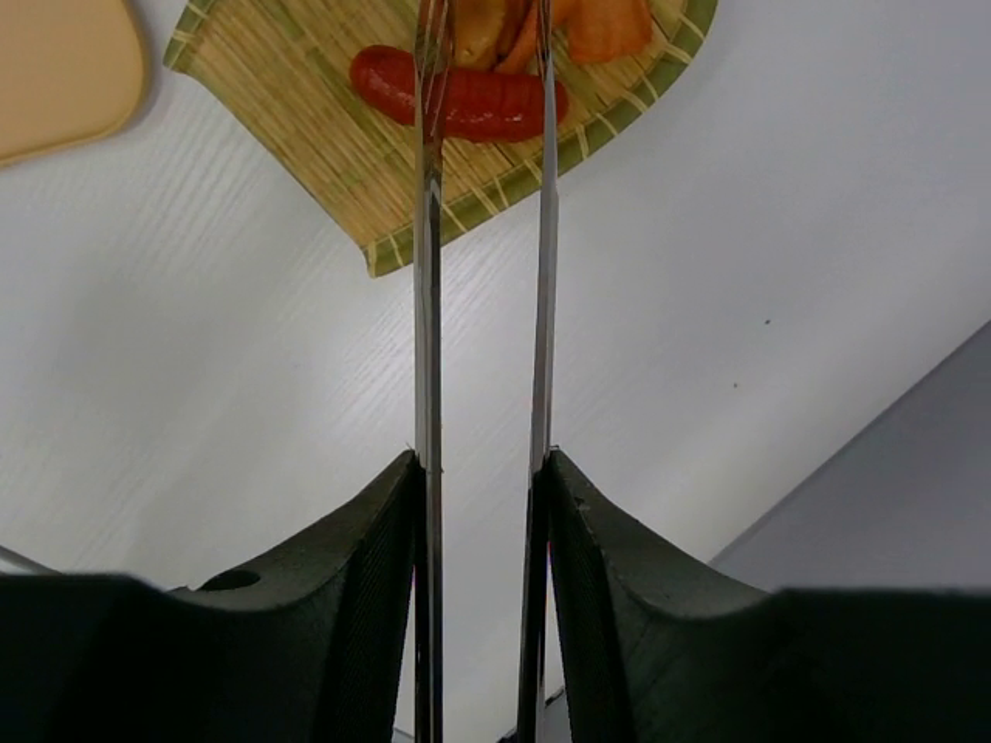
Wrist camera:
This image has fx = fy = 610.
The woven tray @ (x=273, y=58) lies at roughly 256 mm from the camera.
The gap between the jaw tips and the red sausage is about 178 mm.
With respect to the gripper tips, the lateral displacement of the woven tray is 90 mm to the left.
